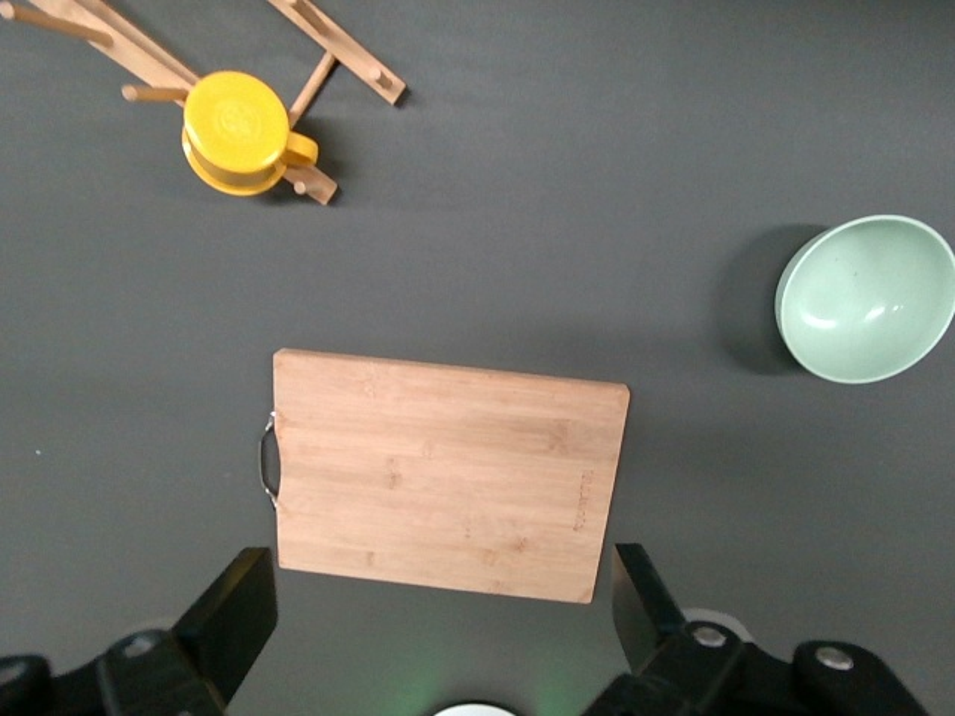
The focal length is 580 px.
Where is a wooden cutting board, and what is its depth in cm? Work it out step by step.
Pixel: (433, 476)
Opposite edges: (281, 459), (610, 494)
Apparent size = √((610 - 281)² + (494 - 459)²) = 331 px
True size ≈ 32.6 cm
Depth = focal length · true size / apparent size = 580 · 32.6 / 331 = 57.1 cm
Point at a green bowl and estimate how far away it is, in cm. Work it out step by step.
Pixel: (867, 291)
Opposite edges: (865, 218), (865, 382)
Apparent size = 382 - 218 = 164 px
True size ≈ 13.3 cm
Depth = focal length · true size / apparent size = 580 · 13.3 / 164 = 47.0 cm
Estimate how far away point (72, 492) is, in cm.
60.7
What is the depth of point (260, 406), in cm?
56.7
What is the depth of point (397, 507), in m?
0.580
